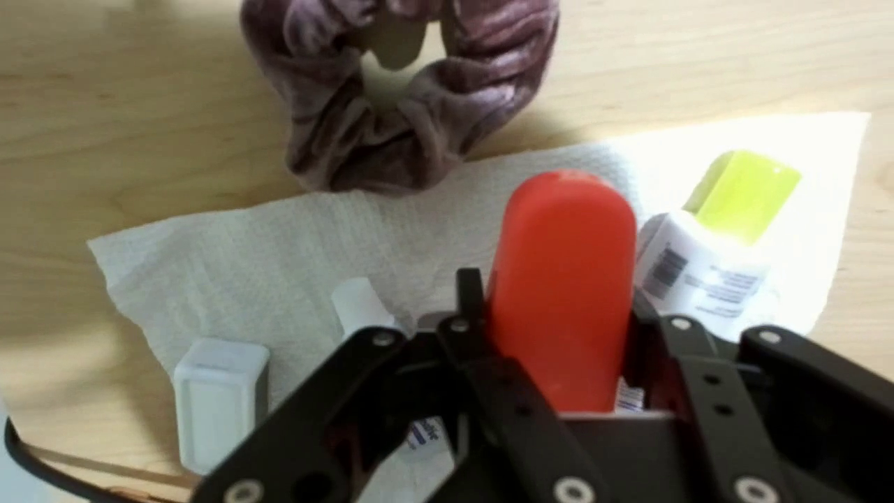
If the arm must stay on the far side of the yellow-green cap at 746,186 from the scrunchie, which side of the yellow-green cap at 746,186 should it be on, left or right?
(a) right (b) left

a

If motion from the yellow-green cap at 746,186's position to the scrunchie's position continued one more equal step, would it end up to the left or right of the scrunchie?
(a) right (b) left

b

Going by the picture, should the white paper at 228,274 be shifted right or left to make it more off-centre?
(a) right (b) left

b

